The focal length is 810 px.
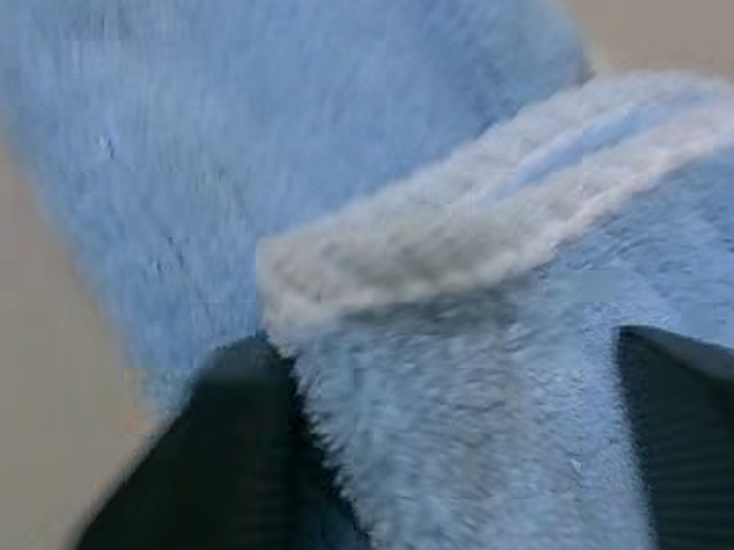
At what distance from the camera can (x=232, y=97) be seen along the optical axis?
110 millimetres

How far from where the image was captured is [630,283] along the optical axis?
103 mm

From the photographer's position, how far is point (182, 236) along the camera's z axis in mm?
97

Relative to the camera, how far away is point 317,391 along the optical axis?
0.269ft

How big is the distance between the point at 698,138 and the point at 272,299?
63 millimetres

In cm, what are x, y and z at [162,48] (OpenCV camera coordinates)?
(-2.9, -3.2, 11.5)

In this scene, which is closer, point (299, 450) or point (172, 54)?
point (299, 450)

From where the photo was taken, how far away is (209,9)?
12.1cm

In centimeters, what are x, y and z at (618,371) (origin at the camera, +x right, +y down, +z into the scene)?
(3.1, 1.2, 9.8)

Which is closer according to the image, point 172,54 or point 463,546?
point 463,546

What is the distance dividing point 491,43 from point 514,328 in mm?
56

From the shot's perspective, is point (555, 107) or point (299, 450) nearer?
point (299, 450)

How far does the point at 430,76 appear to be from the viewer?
12.6 cm

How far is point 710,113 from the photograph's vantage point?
0.112 metres

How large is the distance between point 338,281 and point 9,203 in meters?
0.049

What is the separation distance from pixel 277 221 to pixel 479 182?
2.6 cm

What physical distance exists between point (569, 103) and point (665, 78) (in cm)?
1.6

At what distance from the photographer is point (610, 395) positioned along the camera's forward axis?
9.6 cm

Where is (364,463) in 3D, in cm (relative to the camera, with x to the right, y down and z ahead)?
(0.0, 1.9, 8.2)

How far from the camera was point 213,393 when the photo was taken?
72mm
